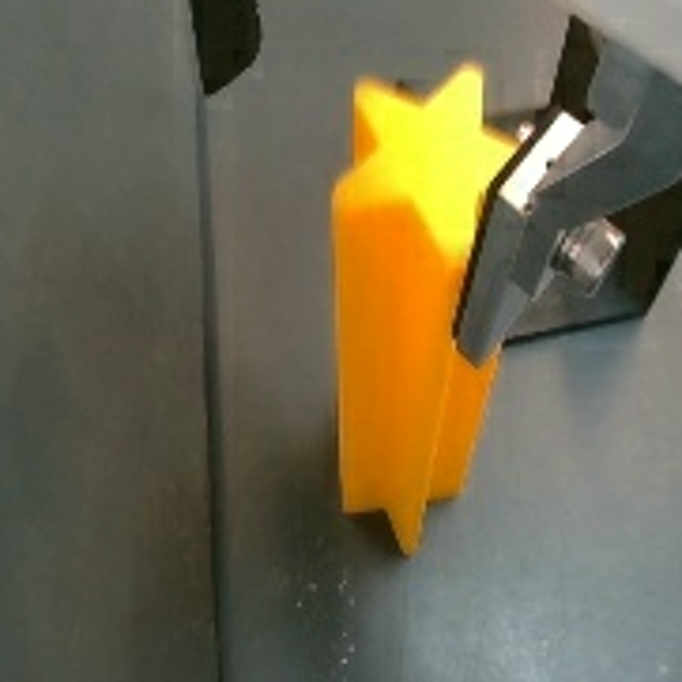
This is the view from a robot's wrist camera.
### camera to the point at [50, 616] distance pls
The z-distance from the camera to the point at [50, 616] is 19.4 centimeters.

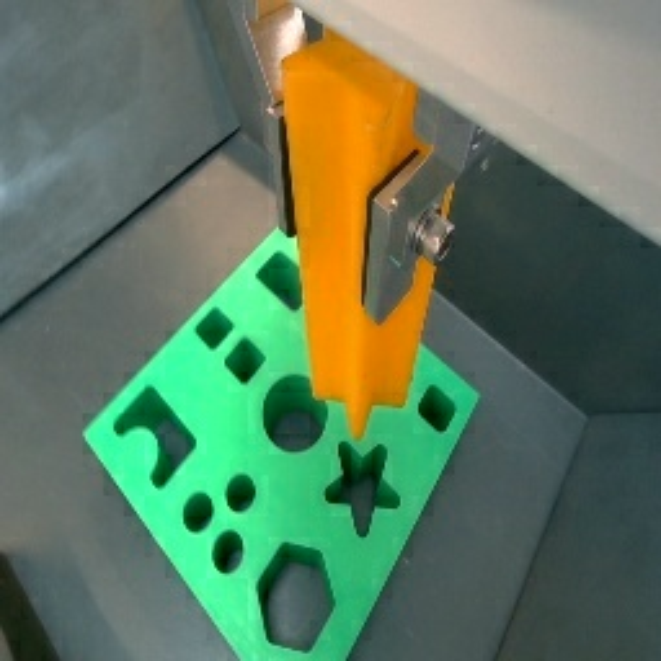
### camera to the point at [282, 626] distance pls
The z-distance from the camera to the point at [282, 626] is 30.5 centimeters.

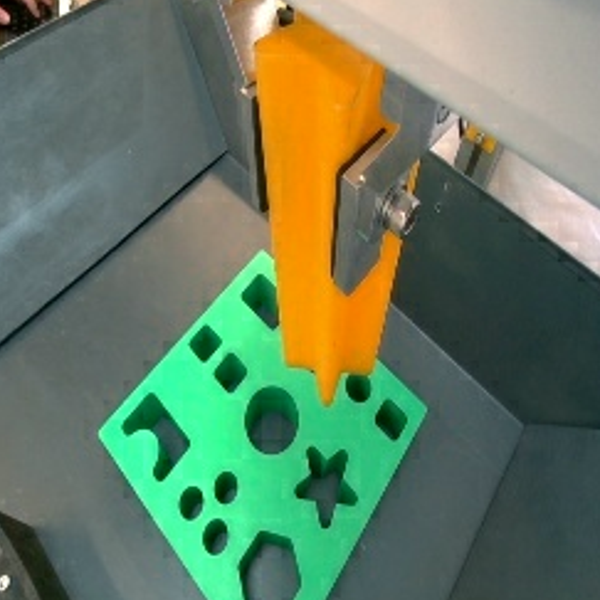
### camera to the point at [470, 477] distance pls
The z-distance from the camera to the point at [470, 477] is 40.7 centimeters.

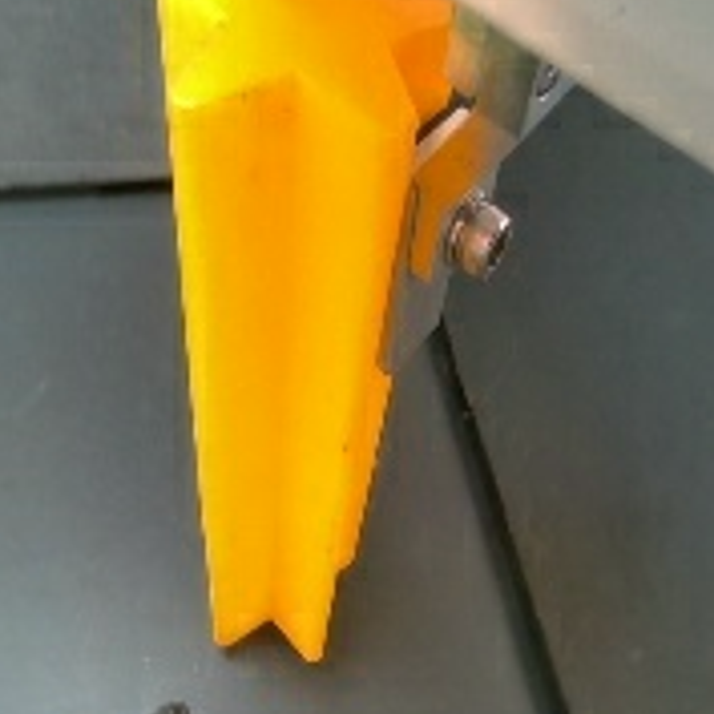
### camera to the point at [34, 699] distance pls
The z-distance from the camera to the point at [34, 699] is 19.1 centimeters.

